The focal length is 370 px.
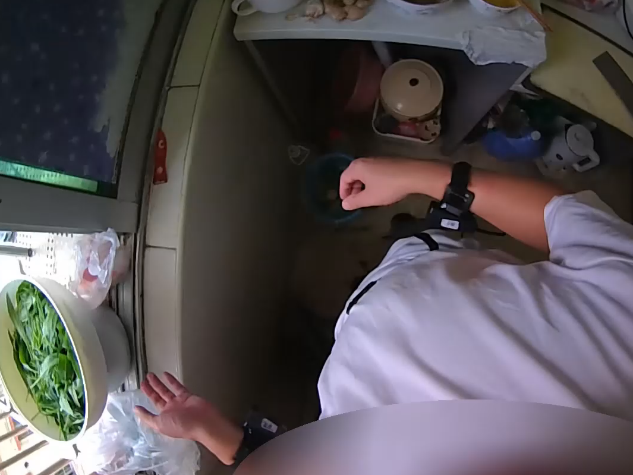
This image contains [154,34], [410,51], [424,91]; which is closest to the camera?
[154,34]

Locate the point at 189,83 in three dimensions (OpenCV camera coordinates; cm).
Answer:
(-24.6, -27.7, 60.3)

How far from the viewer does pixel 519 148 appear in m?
1.148

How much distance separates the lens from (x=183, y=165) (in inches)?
23.62

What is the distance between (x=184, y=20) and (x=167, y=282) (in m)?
0.494

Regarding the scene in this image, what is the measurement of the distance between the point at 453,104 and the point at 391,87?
9.11 inches

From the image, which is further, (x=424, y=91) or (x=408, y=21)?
(x=424, y=91)

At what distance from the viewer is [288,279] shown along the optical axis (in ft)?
4.379

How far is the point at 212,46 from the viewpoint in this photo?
598 millimetres

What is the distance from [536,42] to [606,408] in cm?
64.8

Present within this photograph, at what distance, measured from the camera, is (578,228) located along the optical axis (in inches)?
10.24

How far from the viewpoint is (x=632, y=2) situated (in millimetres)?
490

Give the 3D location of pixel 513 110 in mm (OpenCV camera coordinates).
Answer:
(647, -433, 1041)

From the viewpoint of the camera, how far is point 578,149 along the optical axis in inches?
38.45

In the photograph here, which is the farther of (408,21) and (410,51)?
(410,51)

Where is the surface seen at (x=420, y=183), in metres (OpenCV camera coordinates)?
(0.126, -0.066, 0.428)

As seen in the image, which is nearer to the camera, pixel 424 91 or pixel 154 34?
pixel 154 34

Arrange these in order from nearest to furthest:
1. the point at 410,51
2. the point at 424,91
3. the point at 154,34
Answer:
the point at 154,34 → the point at 424,91 → the point at 410,51

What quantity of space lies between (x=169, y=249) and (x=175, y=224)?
0.147ft

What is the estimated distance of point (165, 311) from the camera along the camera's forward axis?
0.600m

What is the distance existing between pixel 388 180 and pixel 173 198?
371 millimetres

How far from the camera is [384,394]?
0.965 feet

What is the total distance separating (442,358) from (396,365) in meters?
0.056
